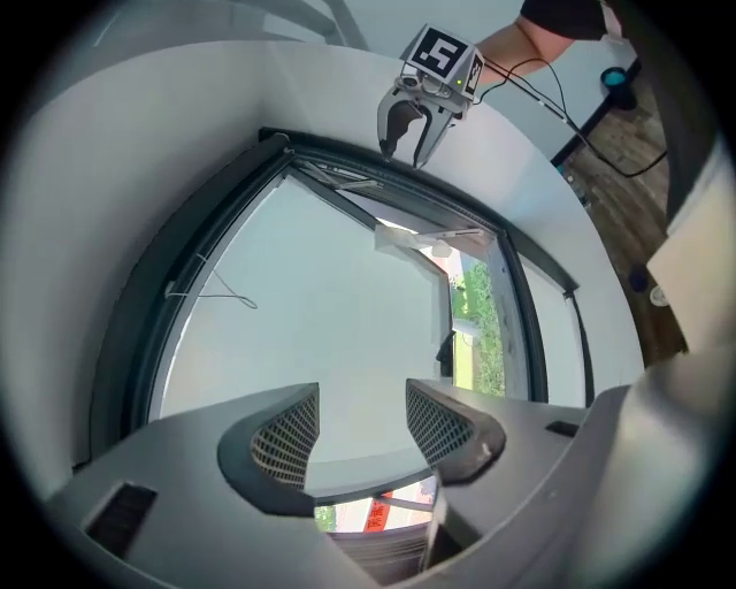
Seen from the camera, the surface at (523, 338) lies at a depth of 37.0 cm.
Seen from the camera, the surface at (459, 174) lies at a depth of 43.8 cm.
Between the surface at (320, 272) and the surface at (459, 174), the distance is 51.1 cm.
